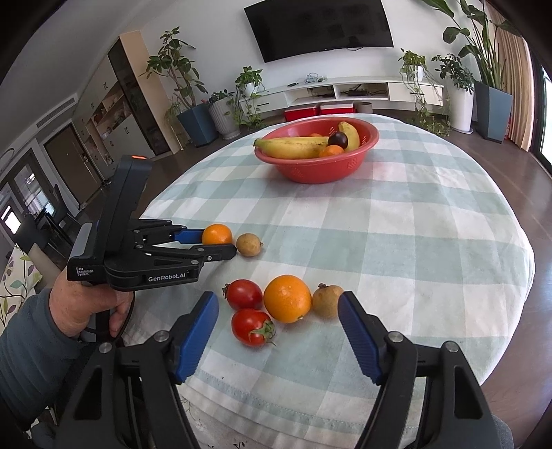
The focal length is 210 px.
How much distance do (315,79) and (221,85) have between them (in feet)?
3.728

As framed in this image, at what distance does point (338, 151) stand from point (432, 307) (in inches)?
8.21

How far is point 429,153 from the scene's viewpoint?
28.4cm

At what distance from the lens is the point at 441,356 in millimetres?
52

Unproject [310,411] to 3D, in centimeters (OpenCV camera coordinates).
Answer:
(2.3, 11.9, 11.0)

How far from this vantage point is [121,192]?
0.398ft

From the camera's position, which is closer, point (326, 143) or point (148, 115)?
point (326, 143)

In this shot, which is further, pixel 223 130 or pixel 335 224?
pixel 223 130

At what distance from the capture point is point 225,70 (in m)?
1.824

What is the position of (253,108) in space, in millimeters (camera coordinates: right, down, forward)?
(-245, -1361, 1882)

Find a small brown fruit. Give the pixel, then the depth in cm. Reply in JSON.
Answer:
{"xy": [326, 300], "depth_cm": 14.9}

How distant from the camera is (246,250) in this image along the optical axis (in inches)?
8.78

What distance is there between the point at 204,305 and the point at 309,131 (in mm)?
373

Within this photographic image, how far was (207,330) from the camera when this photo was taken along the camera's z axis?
0.091 metres

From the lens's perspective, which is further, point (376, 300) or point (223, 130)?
point (223, 130)

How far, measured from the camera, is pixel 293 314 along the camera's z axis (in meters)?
0.150

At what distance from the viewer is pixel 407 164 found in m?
0.274

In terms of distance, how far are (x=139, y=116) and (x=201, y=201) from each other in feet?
11.370
